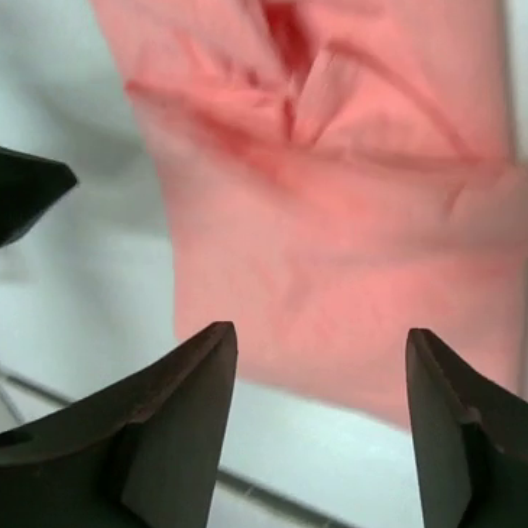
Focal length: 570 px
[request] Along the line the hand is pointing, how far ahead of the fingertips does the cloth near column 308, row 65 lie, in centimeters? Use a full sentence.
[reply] Looking down the gripper's axis, the fingertips are behind the cloth near column 308, row 65 by 13.8 centimeters.
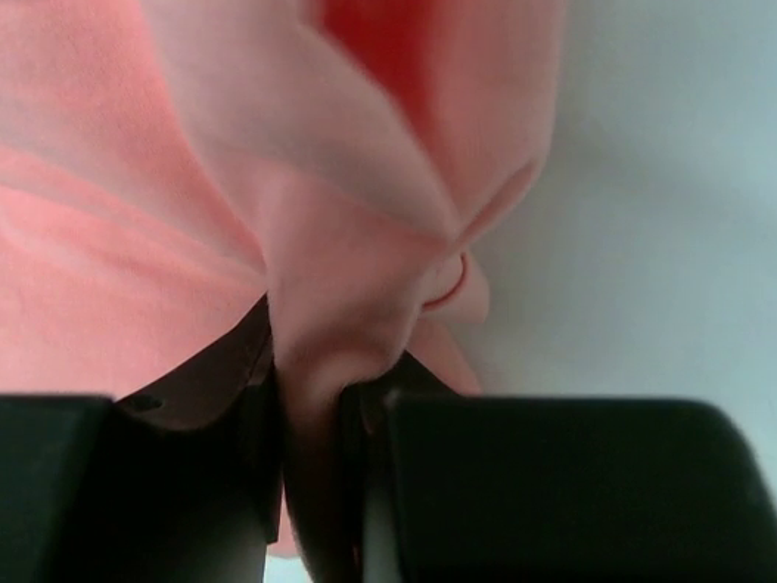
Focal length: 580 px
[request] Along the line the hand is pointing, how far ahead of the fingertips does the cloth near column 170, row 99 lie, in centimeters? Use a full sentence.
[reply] Looking down the gripper's axis, the fingertips are behind the cloth near column 170, row 99 by 2.9 centimeters.
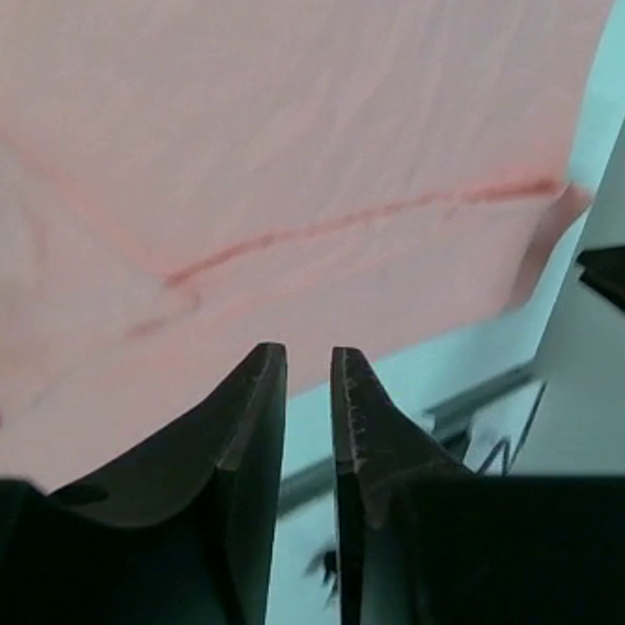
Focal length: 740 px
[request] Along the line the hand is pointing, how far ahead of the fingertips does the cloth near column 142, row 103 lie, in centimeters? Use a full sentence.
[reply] Looking down the gripper's axis, the fingertips are behind the cloth near column 142, row 103 by 13.4 centimeters.
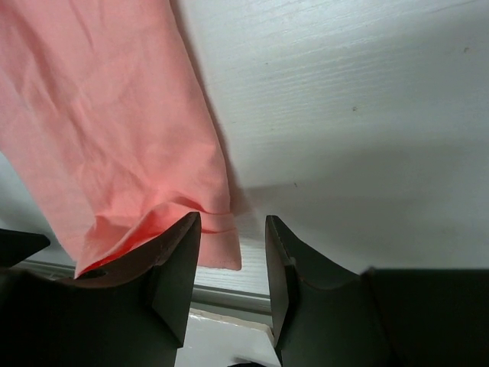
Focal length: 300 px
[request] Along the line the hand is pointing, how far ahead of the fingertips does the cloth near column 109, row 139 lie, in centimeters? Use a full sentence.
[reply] Looking down the gripper's axis, the fingertips are behind the cloth near column 109, row 139 by 6.2 centimeters.
